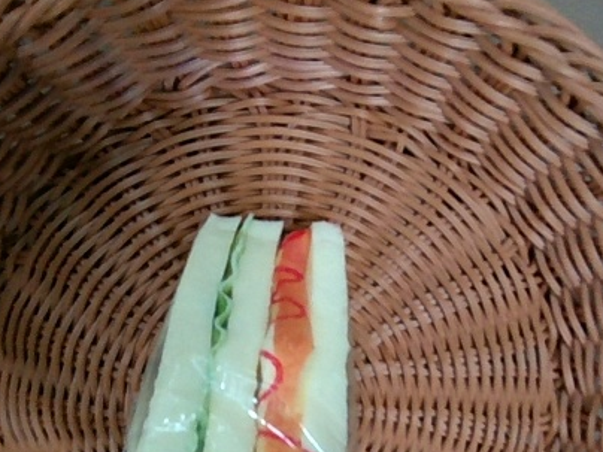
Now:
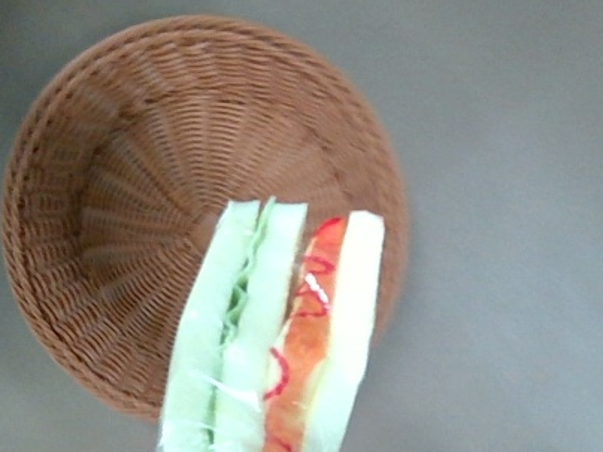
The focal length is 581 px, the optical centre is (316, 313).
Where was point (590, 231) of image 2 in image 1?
out of view
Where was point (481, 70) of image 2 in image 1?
out of view
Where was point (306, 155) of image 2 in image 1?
[509, 294]
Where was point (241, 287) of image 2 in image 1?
moved
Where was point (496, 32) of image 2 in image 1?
out of view
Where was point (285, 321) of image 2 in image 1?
moved
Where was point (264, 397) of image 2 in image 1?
moved
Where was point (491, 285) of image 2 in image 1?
out of view
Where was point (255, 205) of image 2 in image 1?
moved
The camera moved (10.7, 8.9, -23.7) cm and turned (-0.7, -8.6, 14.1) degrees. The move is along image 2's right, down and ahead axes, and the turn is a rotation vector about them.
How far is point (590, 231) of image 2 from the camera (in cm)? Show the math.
Same point in image 1: out of view, so can't triangulate
Depth ≈ 44.6 cm
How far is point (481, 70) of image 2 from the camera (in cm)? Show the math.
Same point in image 1: out of view, so can't triangulate
Depth ≈ 43.4 cm
